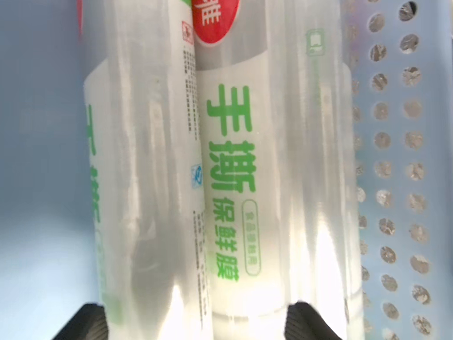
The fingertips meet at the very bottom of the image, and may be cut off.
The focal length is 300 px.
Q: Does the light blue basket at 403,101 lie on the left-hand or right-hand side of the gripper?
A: Pretty sure it's right.
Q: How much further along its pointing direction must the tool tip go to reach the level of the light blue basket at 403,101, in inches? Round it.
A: Approximately 3 inches.
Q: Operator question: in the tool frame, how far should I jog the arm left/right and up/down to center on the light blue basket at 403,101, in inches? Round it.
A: Go 4 inches right and 2 inches up.
